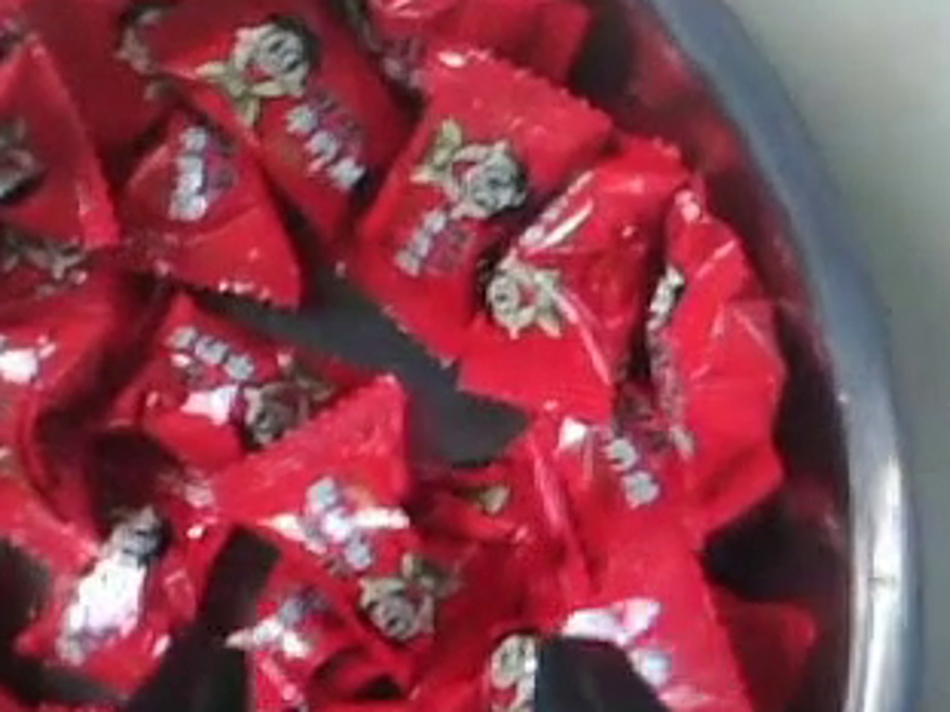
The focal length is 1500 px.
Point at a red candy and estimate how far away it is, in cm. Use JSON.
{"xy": [502, 139], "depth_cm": 20.7}
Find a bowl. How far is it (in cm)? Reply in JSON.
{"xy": [670, 62], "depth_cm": 19.4}
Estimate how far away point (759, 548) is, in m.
0.20
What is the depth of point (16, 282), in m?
0.22
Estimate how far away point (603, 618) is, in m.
0.20
